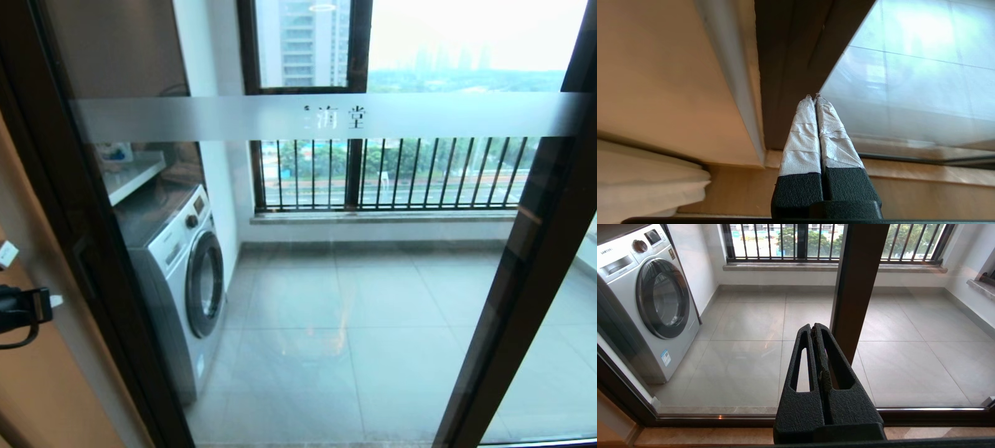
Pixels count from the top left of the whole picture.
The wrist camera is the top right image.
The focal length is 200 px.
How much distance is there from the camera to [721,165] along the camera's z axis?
1.049m

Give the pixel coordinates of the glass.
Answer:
(907, 77)
